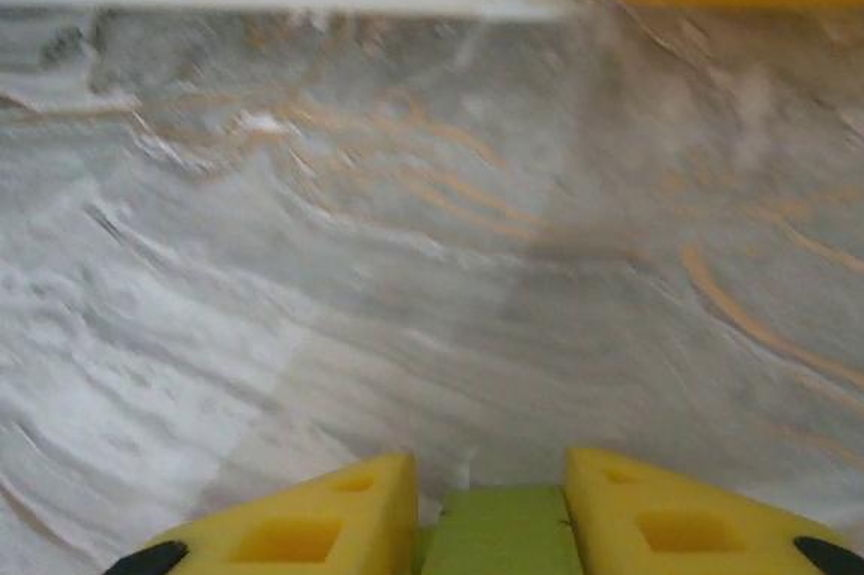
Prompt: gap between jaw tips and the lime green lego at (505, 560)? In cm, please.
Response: That's about 2.4 centimetres.

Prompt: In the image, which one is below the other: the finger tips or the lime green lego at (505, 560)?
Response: The lime green lego at (505, 560) appears below the finger tips in the image.

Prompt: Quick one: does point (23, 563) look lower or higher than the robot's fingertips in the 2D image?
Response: In the 2D image, point (23, 563) appears lower than the robot's fingertips.

